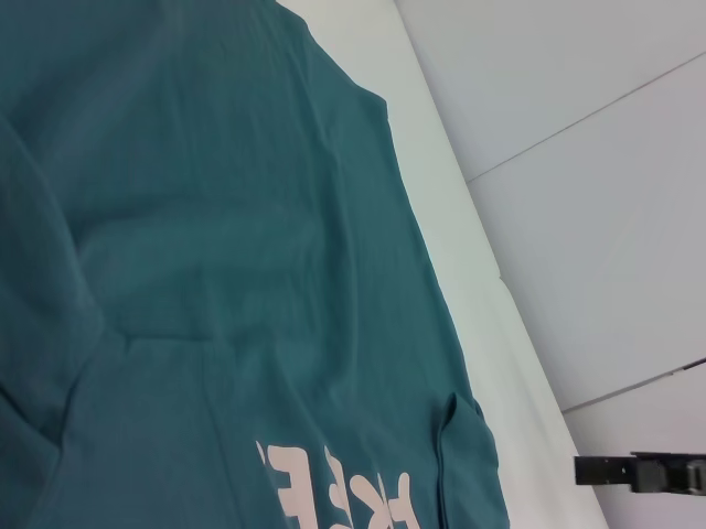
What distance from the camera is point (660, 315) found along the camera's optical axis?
88.0cm

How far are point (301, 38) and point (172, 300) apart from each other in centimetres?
40.1

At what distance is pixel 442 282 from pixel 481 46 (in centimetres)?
55.7

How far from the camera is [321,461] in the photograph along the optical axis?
0.359 metres

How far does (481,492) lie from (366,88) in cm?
47.7

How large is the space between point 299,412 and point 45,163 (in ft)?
0.580

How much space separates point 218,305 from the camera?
13.65 inches

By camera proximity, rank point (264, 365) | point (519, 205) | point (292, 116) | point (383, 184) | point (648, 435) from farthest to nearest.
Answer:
1. point (519, 205)
2. point (648, 435)
3. point (383, 184)
4. point (292, 116)
5. point (264, 365)

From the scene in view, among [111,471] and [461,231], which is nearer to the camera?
[111,471]

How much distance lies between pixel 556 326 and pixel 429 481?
0.545 meters

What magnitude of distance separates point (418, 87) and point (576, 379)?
1.647ft

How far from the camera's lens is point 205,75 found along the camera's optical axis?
44.9 centimetres

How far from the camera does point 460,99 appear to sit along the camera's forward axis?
3.613ft

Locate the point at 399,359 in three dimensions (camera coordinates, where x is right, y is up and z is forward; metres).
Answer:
(0.040, -0.069, 0.509)

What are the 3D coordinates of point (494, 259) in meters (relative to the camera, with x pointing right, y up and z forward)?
(0.216, 0.014, 0.982)

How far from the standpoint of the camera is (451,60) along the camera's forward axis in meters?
1.124

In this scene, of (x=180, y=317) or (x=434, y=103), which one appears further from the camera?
(x=434, y=103)

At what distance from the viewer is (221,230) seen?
1.244ft

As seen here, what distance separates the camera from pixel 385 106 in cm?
77.1

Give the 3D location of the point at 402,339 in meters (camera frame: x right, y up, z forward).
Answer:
(0.044, -0.056, 0.530)

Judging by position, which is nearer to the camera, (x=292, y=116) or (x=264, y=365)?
(x=264, y=365)

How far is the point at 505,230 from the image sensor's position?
101.4 centimetres

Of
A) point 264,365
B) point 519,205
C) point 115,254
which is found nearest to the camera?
point 115,254
